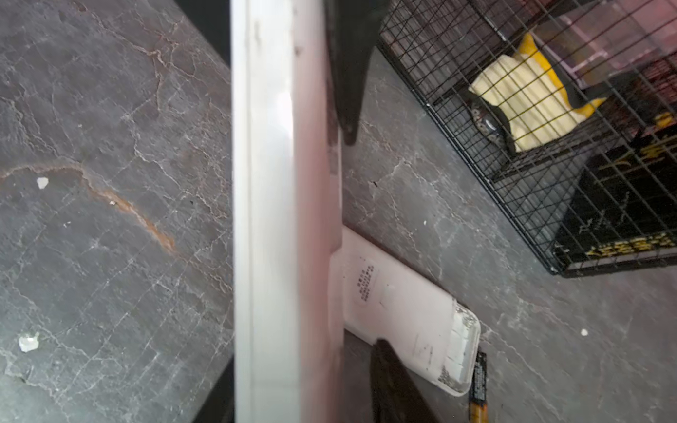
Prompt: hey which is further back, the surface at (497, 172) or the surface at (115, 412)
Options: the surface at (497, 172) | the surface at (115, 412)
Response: the surface at (497, 172)

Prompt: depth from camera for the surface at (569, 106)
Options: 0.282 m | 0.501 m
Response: 0.282 m

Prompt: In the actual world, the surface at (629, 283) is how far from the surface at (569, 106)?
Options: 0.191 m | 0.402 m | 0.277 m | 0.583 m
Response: 0.191 m

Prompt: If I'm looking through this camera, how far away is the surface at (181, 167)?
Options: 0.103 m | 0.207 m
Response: 0.207 m

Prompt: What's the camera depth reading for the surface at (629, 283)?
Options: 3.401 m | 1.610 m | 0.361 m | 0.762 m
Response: 0.361 m

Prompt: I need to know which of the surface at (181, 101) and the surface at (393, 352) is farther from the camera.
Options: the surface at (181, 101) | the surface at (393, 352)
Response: the surface at (181, 101)

